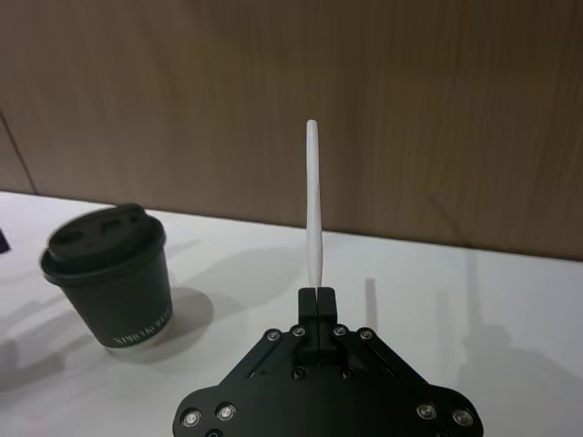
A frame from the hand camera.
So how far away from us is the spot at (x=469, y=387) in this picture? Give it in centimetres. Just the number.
24.4
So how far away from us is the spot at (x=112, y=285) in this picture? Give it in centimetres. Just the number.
25.1
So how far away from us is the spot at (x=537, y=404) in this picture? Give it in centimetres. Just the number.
23.2
